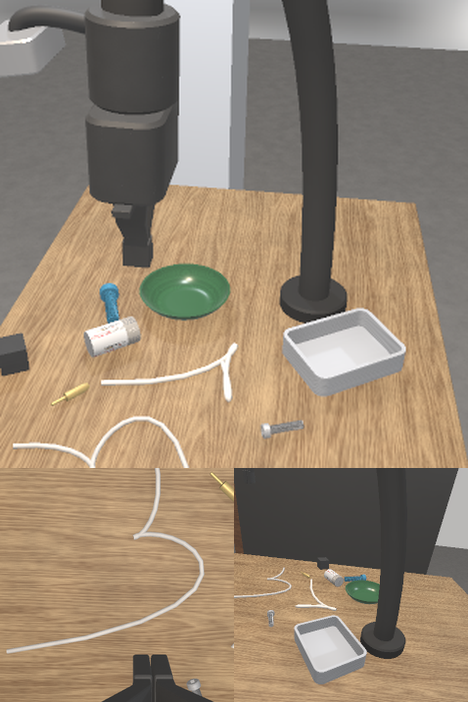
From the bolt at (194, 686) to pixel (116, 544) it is eighteen centimetres.
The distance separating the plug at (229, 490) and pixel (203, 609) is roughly thirteen centimetres.
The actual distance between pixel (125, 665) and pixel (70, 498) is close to twenty centimetres.
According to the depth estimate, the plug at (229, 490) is forty centimetres from the camera.
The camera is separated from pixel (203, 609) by forty-three centimetres.
